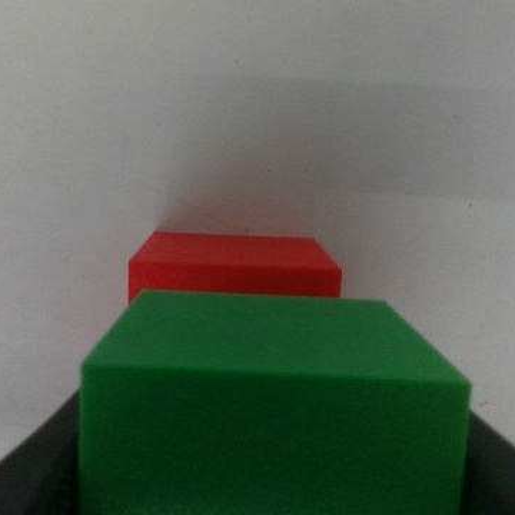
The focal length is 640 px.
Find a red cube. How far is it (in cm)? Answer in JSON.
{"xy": [219, 263], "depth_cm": 14.9}
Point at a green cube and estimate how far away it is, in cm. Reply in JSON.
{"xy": [276, 405], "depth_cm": 8.4}
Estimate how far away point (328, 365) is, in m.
0.09
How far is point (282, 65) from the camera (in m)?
0.18
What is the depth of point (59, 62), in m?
0.18
